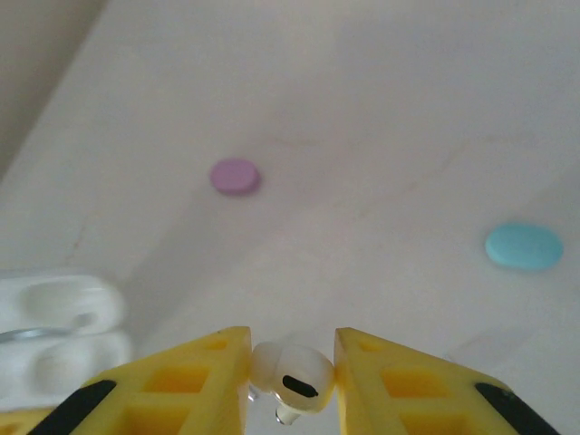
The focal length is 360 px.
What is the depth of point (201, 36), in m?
0.543
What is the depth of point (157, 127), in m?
0.508
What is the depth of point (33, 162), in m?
0.550
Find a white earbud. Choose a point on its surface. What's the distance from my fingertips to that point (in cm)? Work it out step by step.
Where the fingertips would meet: at (293, 344), depth ≈ 9.4 cm
White earbud: at (293, 372), depth ≈ 7.8 cm
Ahead = object depth - fingertip depth = 7.8 - 9.4 = -1.6 cm
Right of the fingertips ≈ 0.0 cm
Down from the fingertips ≈ 0.0 cm
Total distance = √(ahead² + right² + down²) = √((-1.6)² + 0.0² + 0.0²) = 1.6 cm
